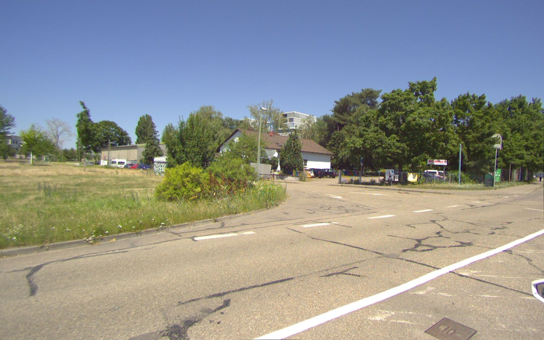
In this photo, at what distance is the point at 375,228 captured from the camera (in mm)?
7355

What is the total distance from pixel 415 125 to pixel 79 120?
102 feet

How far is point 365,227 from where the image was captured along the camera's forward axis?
7.60m

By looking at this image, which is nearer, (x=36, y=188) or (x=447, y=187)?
(x=36, y=188)

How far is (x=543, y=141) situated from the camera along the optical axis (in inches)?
1656

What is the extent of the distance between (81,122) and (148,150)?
42.6m

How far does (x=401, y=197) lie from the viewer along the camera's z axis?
52.4 feet

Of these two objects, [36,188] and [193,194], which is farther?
[36,188]

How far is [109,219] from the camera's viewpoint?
624 cm

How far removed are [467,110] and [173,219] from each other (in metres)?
34.8

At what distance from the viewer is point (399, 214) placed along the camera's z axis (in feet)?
33.1

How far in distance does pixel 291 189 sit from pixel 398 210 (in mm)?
9148

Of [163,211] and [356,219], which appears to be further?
[356,219]

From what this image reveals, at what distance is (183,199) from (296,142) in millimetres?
26357

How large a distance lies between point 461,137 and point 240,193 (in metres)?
30.2

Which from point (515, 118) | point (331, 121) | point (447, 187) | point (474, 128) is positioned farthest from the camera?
point (331, 121)

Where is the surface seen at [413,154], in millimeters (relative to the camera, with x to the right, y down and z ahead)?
(13119, -1550, 26217)

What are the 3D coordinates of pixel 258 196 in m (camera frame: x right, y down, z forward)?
(-0.61, 0.93, 11.21)

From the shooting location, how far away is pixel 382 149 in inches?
1001

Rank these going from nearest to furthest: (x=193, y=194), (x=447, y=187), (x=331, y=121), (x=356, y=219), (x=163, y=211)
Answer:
(x=163, y=211)
(x=356, y=219)
(x=193, y=194)
(x=447, y=187)
(x=331, y=121)

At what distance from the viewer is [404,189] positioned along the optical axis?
22360 millimetres

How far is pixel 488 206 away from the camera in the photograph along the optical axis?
516 inches

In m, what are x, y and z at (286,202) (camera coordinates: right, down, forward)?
(0.58, 1.37, 13.02)
